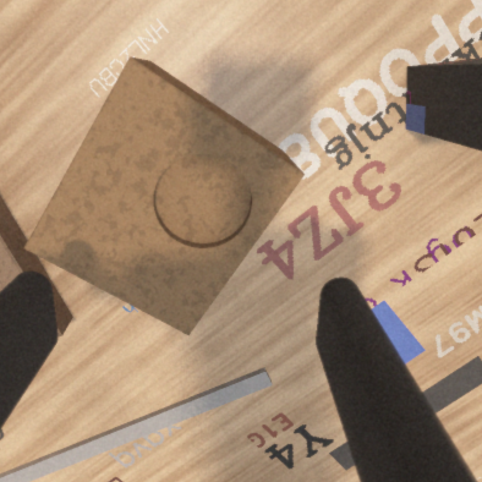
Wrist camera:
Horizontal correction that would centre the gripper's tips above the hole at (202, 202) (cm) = 2.1
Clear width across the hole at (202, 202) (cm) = 3.0
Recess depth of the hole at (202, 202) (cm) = 0.4
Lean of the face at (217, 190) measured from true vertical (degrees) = 90
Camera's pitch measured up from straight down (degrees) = 22
